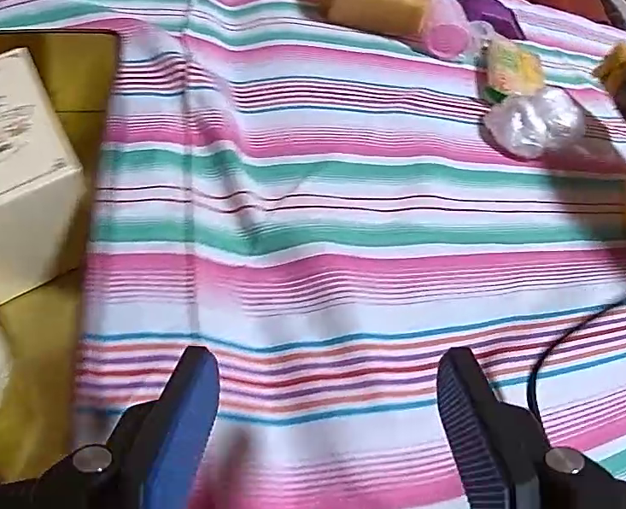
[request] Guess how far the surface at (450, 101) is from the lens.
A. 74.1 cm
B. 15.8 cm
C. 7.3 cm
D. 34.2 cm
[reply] D.
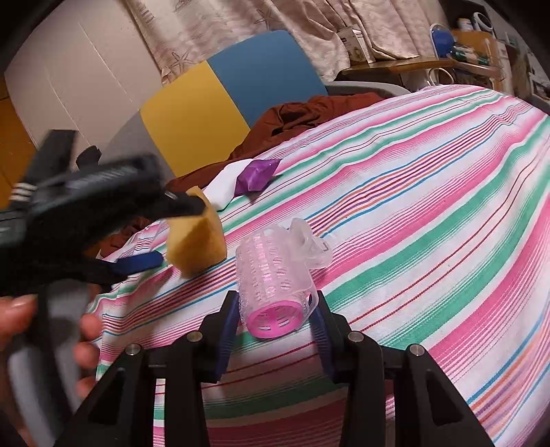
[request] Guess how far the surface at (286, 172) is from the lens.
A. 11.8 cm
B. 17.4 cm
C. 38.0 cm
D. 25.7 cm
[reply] D.
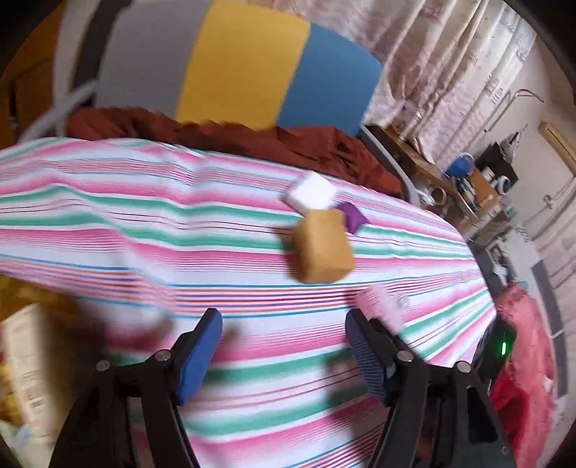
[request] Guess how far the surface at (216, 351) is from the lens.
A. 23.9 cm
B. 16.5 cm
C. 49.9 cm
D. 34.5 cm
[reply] B.
